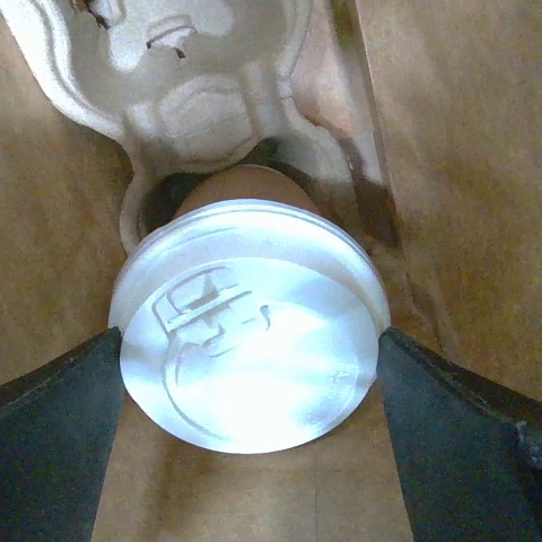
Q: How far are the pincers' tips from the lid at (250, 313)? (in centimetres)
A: ~2.0 centimetres.
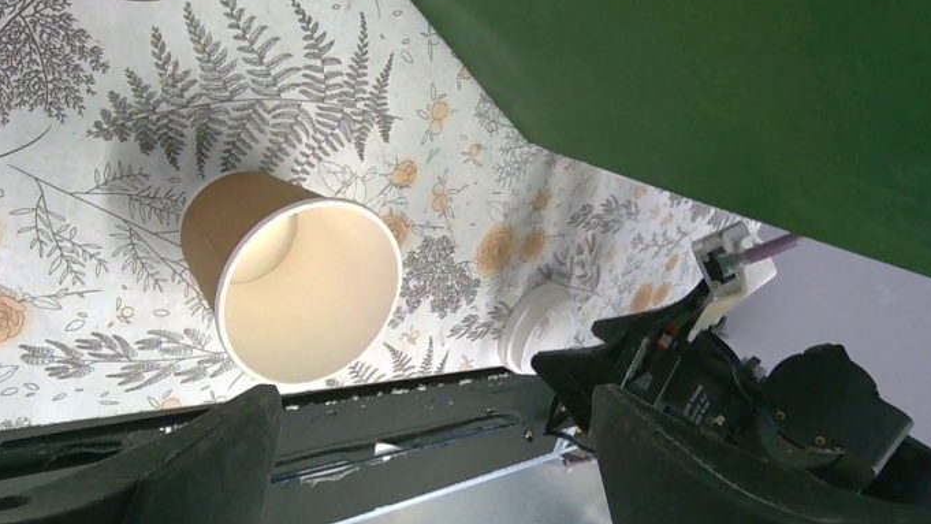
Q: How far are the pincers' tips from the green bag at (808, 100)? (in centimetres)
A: ~15.6 centimetres.
